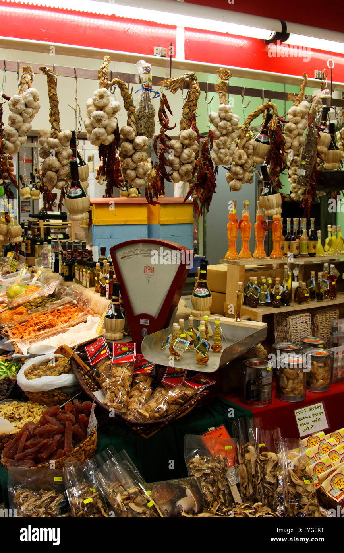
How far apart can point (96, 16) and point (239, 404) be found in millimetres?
2844

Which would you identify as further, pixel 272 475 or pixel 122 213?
pixel 122 213

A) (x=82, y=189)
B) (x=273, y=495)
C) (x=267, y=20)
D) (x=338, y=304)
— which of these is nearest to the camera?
(x=273, y=495)

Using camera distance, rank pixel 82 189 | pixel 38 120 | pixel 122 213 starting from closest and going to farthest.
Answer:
pixel 82 189 < pixel 122 213 < pixel 38 120

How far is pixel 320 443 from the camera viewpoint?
2.07 m

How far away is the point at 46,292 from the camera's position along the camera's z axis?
3.61 m

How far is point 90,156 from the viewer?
5.91 metres

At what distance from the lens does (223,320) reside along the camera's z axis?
8.23 feet

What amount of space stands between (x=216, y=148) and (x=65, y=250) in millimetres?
1891

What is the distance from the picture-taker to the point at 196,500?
1.60 m

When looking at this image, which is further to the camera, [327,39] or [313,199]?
[313,199]

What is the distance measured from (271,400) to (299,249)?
1.31 meters

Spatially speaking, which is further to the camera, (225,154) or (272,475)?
(225,154)

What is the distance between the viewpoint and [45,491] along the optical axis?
5.24 ft

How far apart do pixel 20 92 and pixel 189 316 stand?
1.50 m

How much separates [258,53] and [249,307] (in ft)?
7.61

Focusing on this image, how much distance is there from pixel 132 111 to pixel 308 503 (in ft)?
6.86

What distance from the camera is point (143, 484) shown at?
165 cm

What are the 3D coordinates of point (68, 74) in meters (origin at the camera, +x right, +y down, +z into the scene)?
(-0.61, -1.18, 2.62)

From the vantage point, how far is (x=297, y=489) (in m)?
1.65

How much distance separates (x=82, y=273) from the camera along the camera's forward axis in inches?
142

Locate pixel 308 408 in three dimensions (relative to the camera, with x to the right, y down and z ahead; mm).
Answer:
(753, 725, 2455)

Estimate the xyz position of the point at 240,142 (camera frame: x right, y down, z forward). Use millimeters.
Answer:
(441, -866, 2891)
